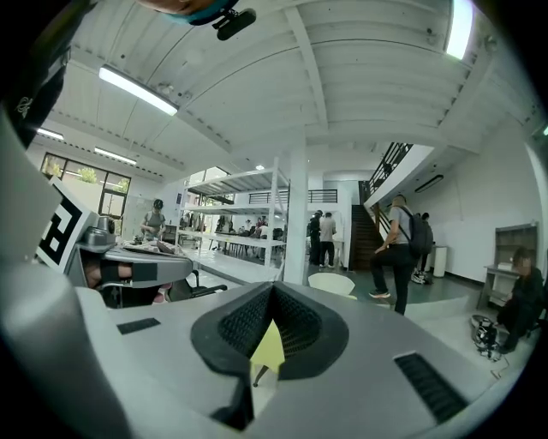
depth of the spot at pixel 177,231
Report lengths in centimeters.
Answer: Approximately 216.3 centimeters
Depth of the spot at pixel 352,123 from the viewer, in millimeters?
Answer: Approximately 1512 millimeters
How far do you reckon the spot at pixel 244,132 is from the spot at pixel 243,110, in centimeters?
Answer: Approximately 52.4 centimeters
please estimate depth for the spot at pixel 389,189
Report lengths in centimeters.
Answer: Approximately 307.9 centimeters
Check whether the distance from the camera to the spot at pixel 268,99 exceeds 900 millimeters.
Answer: Yes
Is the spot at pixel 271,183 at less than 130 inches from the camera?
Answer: Yes
